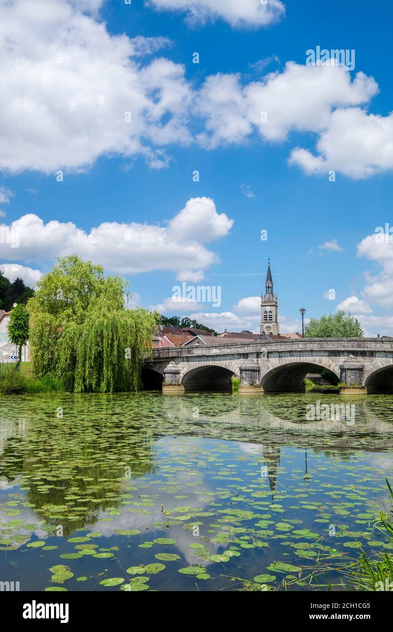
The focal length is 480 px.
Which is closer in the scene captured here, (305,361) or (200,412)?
(200,412)

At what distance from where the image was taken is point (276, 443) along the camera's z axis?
10.7 metres

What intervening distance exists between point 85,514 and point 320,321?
44548mm

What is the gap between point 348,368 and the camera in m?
27.1

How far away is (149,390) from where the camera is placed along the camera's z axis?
33469mm

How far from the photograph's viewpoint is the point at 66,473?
298 inches

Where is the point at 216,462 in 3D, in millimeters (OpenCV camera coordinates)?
(360, 2661, 8695)

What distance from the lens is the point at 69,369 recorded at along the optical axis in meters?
27.2

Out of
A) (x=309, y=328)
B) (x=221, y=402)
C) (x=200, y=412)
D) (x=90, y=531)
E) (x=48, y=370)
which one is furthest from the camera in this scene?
(x=309, y=328)

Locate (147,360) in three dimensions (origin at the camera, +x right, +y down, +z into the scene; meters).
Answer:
(-3.55, 3.25, 34.69)

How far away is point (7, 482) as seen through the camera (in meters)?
7.12

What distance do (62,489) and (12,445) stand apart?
3985mm

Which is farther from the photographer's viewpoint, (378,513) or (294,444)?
(294,444)

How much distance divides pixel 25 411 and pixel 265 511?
43.2ft

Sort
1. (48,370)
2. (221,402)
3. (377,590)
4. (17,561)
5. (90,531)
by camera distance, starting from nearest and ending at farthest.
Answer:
1. (377,590)
2. (17,561)
3. (90,531)
4. (221,402)
5. (48,370)

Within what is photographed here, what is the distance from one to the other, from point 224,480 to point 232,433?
195 inches

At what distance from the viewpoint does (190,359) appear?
3397 cm

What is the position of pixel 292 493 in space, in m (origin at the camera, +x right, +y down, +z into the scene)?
(1.31, 2.43, 6.53)

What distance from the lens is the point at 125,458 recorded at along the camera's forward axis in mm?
8812

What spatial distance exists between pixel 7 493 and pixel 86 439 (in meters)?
4.30

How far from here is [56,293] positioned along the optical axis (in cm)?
2942

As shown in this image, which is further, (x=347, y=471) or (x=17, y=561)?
(x=347, y=471)
